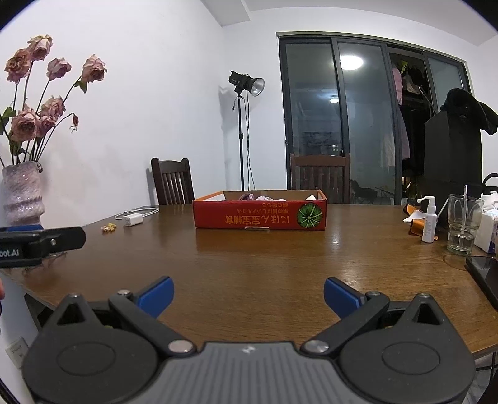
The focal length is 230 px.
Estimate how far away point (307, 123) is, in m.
2.089
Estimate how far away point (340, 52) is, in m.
1.764
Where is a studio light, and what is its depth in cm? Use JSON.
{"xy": [242, 82], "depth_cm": 174.3}
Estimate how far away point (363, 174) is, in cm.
209.0
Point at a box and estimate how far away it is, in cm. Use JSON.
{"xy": [220, 209], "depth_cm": 55.6}
